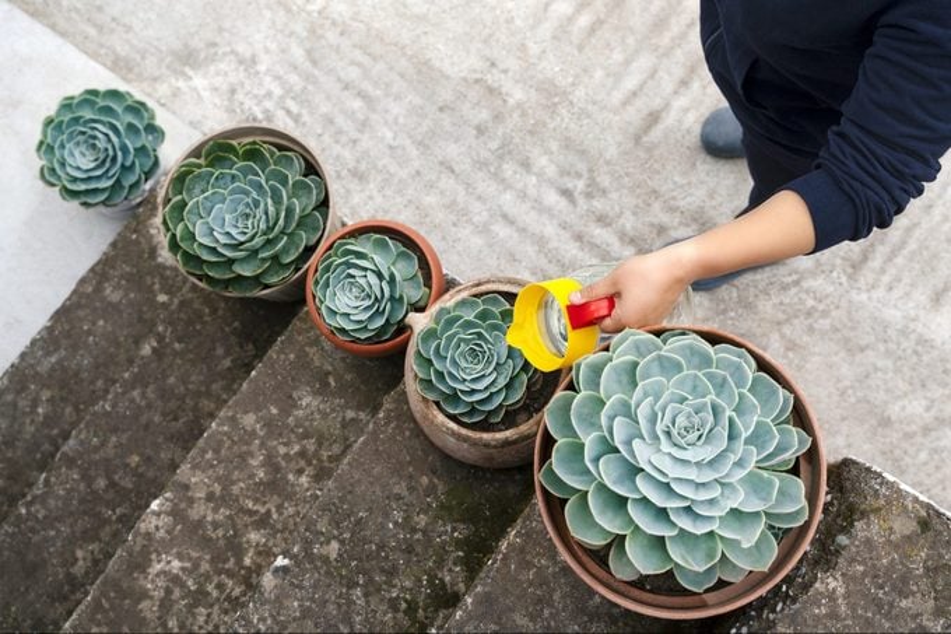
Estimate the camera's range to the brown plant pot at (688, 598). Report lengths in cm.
I'd say 136.7 centimeters.

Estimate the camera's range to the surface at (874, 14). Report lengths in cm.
I'd say 122.5 centimeters.

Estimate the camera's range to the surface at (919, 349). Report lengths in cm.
I'd say 200.9 centimeters.

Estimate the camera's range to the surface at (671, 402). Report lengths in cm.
I'd say 126.5 centimeters.

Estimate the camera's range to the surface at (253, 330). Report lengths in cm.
I'd say 198.8 centimeters.

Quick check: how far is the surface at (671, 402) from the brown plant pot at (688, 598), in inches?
Looks like 9.5 inches.

